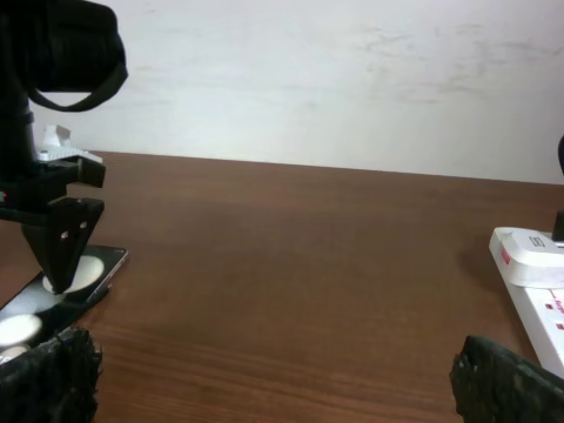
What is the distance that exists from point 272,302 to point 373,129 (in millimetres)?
350

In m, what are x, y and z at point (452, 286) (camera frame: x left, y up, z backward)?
(-0.168, -0.074, -0.375)

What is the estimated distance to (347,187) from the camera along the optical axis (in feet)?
1.859

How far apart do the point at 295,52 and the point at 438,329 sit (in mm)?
423

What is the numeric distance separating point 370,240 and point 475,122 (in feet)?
0.879

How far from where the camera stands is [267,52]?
0.565m

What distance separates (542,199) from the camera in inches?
21.07

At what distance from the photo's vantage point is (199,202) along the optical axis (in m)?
0.527

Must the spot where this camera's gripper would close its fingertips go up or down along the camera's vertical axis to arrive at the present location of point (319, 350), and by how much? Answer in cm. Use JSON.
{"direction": "down", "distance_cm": 7.7}

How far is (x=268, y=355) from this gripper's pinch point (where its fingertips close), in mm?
222

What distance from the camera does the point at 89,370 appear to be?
0.303 feet

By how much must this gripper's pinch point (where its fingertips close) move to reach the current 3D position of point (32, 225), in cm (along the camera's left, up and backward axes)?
(17.1, 2.5, -16.5)

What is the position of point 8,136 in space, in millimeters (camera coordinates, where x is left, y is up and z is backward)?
(193, 53, -265)

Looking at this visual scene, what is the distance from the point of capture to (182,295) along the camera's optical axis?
0.363 meters

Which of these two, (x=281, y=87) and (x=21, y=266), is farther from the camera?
(x=281, y=87)

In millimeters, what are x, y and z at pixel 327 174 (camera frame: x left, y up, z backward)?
(-72, 59, -609)

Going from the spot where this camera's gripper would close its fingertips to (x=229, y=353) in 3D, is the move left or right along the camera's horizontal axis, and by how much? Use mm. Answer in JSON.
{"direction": "left", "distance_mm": 41}

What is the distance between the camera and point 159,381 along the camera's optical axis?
0.920 ft

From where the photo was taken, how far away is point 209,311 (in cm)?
34.4

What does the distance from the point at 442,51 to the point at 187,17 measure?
1.213 feet

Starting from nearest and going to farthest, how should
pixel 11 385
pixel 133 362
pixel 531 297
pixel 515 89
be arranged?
1. pixel 11 385
2. pixel 133 362
3. pixel 531 297
4. pixel 515 89

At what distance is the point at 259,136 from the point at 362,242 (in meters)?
0.279

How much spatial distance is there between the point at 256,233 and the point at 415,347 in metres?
0.221

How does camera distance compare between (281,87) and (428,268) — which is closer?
(428,268)

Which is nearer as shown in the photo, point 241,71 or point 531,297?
point 531,297

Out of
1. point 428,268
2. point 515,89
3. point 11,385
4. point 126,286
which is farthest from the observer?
point 515,89

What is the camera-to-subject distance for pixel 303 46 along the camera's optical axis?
0.552 m
